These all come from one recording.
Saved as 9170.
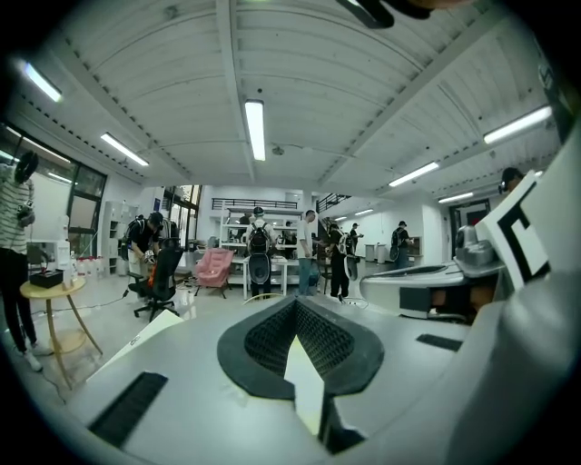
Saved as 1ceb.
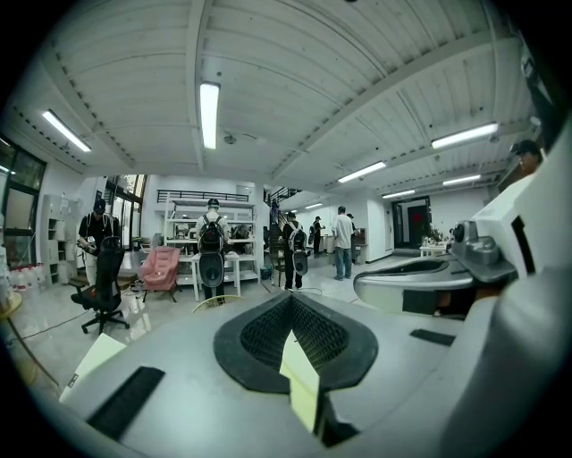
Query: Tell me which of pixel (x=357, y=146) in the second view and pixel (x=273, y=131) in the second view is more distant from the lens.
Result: Pixel (x=357, y=146) in the second view.
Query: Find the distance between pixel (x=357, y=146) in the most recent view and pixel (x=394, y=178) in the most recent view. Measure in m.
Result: Around 2.31 metres.
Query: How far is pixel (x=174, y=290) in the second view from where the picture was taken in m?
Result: Around 1.96 metres.
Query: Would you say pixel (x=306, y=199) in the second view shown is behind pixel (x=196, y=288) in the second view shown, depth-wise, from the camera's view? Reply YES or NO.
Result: YES.
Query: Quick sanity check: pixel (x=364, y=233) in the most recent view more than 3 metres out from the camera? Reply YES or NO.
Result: YES.
